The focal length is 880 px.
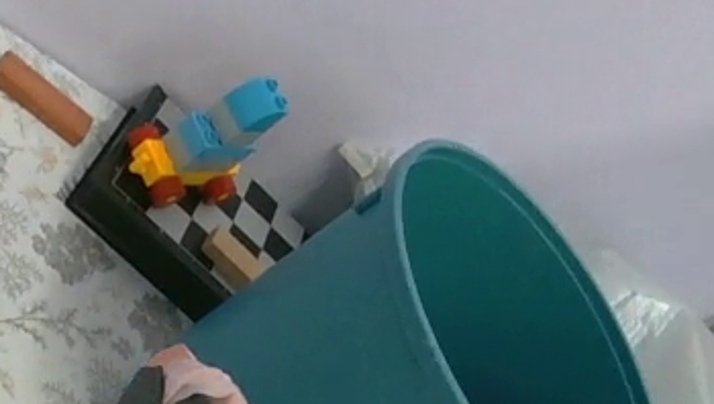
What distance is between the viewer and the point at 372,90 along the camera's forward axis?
2.588 ft

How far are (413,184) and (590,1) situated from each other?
293 mm

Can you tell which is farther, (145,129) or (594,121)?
(594,121)

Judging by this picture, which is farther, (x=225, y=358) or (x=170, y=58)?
(x=170, y=58)

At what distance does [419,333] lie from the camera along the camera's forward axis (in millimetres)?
407

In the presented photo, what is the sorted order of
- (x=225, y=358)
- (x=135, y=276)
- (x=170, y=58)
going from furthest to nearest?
(x=170, y=58)
(x=135, y=276)
(x=225, y=358)

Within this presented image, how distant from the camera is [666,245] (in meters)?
0.966

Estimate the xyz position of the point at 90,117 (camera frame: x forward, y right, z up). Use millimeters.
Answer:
(712, -222, 71)

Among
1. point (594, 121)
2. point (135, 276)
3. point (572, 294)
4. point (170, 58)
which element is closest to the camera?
point (572, 294)

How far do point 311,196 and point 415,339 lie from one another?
449 millimetres

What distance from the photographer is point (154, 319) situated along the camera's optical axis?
669 mm

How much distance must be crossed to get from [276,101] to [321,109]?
138 mm

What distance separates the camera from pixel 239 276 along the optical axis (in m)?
0.704

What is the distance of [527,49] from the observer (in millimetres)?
771

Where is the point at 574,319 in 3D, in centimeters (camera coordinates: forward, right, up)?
(61.3, 13.9, -7.9)

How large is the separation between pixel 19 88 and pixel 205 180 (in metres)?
0.166

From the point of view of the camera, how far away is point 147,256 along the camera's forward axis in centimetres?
67.4

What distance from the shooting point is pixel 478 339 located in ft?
2.094

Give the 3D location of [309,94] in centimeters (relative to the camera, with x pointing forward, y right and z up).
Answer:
(78.6, -4.6, 9.3)

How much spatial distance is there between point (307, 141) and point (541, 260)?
287 mm

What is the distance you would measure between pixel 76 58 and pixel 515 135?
1.304ft

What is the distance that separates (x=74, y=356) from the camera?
0.586 meters
